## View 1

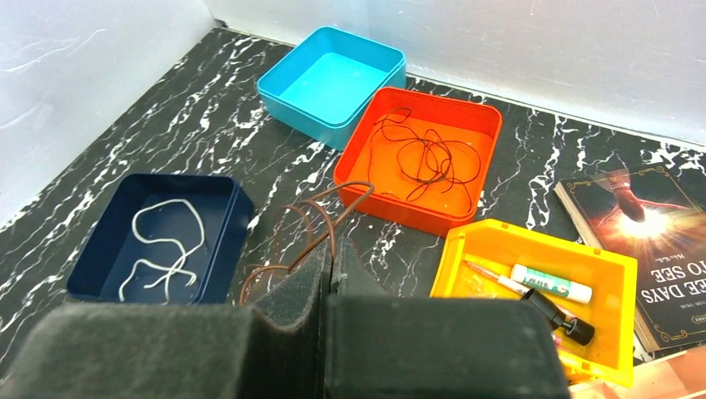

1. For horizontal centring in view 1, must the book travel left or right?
left
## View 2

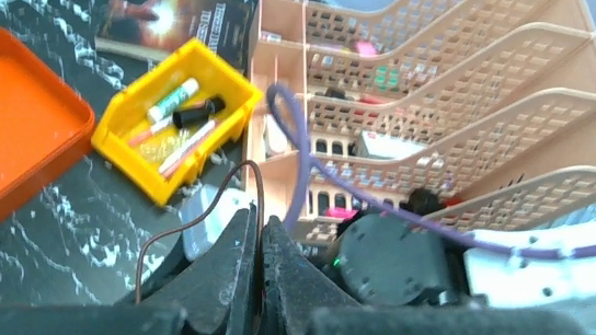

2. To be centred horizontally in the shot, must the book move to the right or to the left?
right
